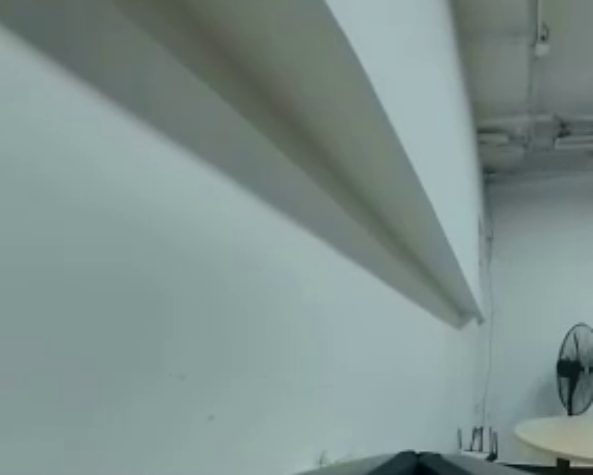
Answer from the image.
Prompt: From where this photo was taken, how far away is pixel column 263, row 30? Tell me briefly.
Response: The depth of pixel column 263, row 30 is 389 millimetres.

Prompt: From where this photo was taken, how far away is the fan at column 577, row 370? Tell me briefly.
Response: The depth of the fan at column 577, row 370 is 1783 millimetres.

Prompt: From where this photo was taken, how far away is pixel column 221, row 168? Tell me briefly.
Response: The depth of pixel column 221, row 168 is 440 millimetres.

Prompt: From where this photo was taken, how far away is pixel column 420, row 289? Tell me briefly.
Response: The depth of pixel column 420, row 289 is 1229 millimetres.

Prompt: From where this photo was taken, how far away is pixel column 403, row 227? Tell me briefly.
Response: The depth of pixel column 403, row 227 is 882 millimetres.

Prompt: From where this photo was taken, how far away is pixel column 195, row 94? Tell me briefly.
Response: The depth of pixel column 195, row 94 is 408 millimetres.

